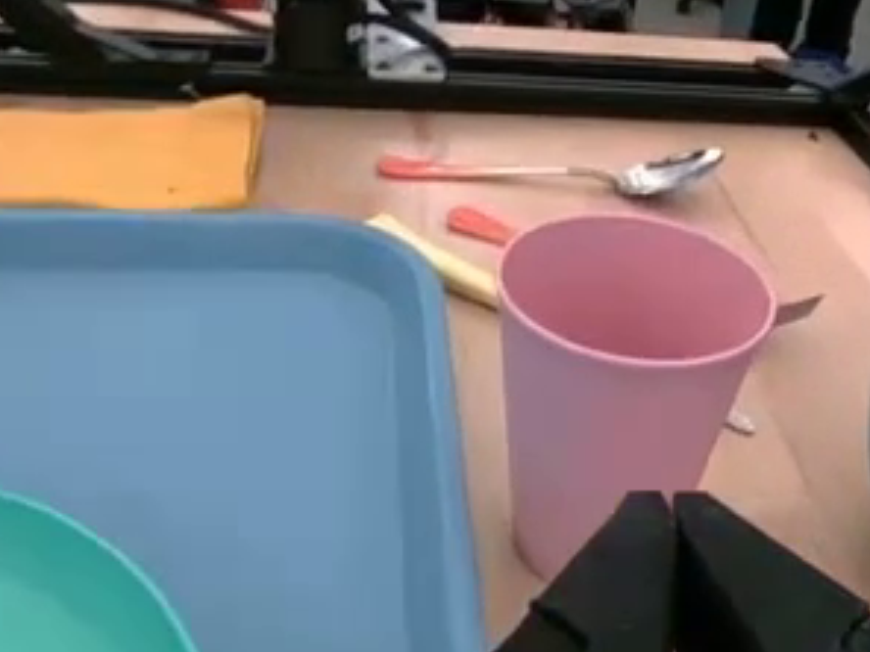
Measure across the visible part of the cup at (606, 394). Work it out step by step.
Actual size ≈ 6.7 cm
Edge pixels: (508, 400), (739, 387)
Size in pixels = √((739 − 508)² + (400 − 387)²) = 231 px
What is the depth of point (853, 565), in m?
0.340
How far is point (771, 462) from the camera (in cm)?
38.0
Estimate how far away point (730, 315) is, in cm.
29.0
